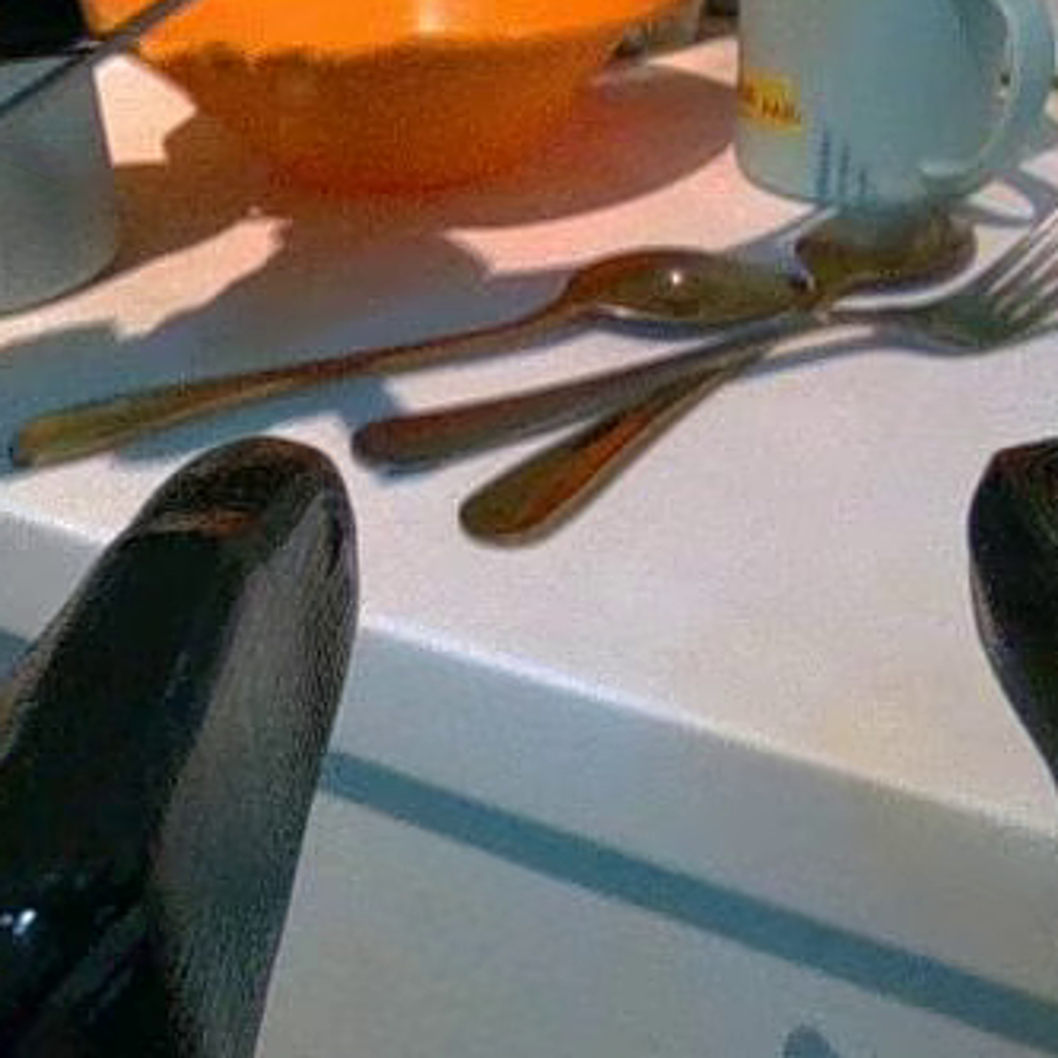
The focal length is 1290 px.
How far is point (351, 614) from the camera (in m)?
0.109
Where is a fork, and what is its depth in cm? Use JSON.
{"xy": [1021, 300], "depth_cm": 31.0}
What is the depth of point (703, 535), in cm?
23.5
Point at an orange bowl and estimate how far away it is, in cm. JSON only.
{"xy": [370, 55], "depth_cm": 32.0}
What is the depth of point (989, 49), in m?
0.351
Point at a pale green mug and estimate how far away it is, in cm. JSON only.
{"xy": [894, 30], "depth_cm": 34.3}
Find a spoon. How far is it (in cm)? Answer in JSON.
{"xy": [659, 287], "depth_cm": 31.5}
